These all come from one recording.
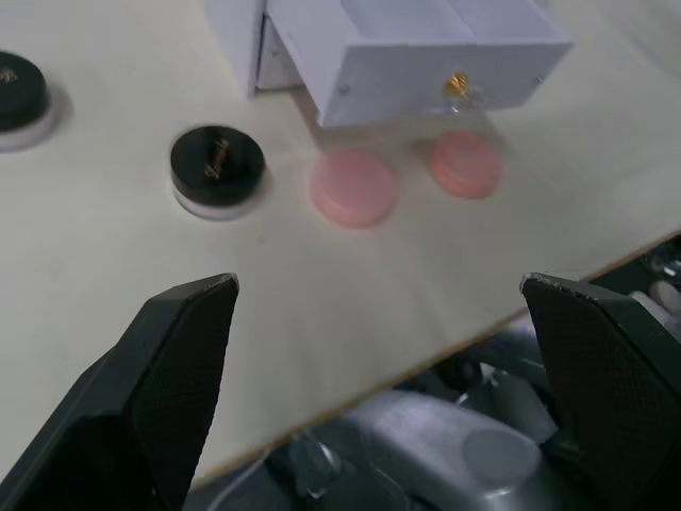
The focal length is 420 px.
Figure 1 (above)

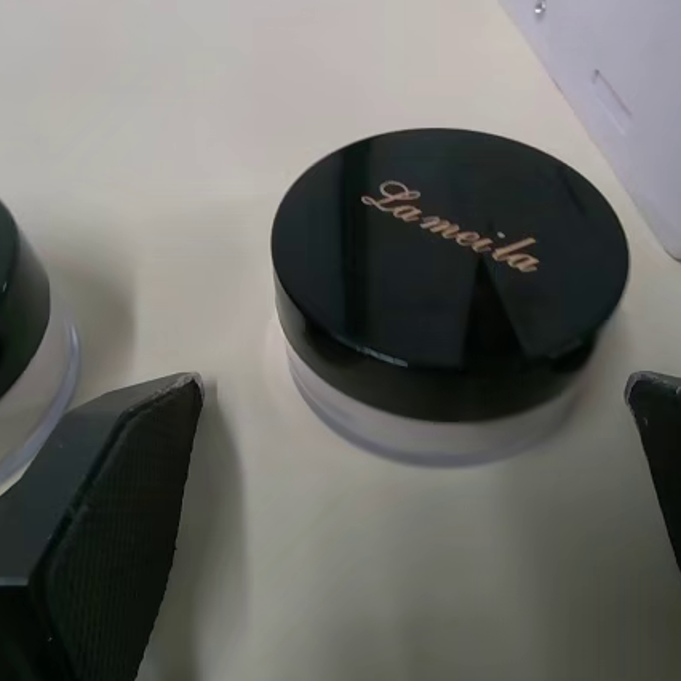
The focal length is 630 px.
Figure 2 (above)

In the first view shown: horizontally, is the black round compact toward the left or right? left
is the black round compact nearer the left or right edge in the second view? right
